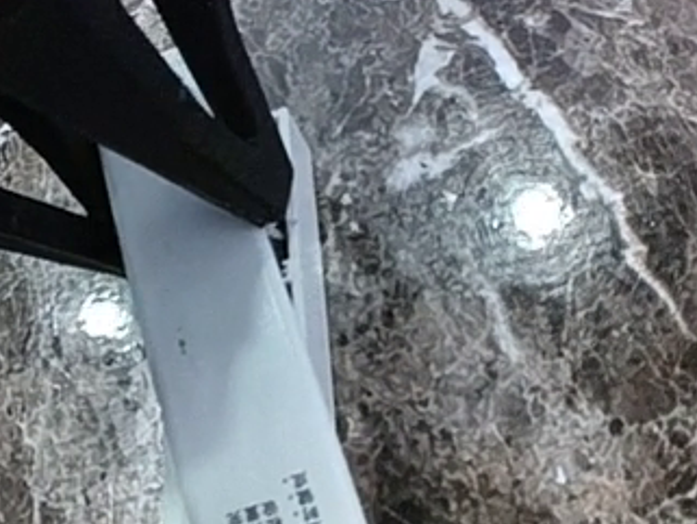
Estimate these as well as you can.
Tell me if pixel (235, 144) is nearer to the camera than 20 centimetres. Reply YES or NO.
YES
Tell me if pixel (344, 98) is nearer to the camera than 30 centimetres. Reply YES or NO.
YES
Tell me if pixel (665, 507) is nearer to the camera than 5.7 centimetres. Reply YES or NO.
NO
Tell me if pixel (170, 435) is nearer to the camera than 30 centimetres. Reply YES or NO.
YES
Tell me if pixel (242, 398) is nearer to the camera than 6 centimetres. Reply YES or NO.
NO
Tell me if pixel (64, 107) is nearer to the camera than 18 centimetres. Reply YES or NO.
YES
